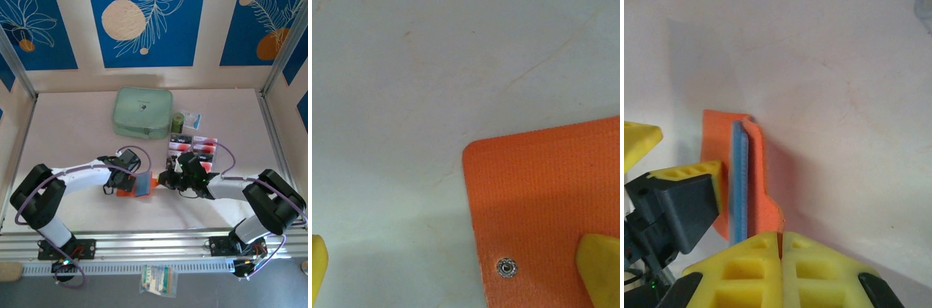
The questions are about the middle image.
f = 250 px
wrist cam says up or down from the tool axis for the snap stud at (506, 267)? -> Shift down, then it points at the snap stud at (506, 267).
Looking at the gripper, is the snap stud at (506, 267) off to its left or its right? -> The snap stud at (506, 267)? right.
